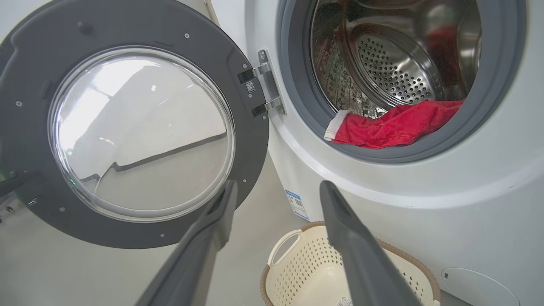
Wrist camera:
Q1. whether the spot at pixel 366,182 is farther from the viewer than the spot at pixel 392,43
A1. no

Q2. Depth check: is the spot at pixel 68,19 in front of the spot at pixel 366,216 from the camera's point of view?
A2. yes

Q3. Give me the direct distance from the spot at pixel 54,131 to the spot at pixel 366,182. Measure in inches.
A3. 20.7

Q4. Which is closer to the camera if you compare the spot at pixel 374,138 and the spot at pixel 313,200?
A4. spot at pixel 374,138

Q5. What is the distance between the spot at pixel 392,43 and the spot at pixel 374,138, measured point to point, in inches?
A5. 11.9

